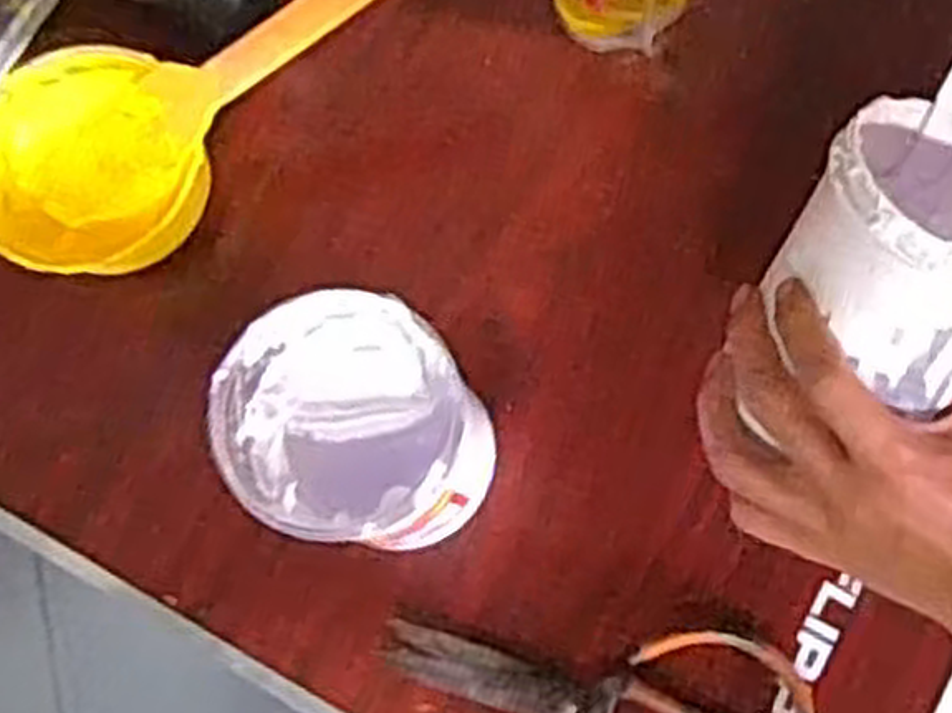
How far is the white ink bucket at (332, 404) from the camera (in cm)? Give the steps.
Opposite edges: (205, 424), (493, 424)
Actual size ≈ 12.7 cm
Apparent size = 493 - 205 = 288 px
Focal length ≈ 1280 px
Depth = focal length · actual size / apparent size = 1280 · 12.7 / 288 = 56.4 cm
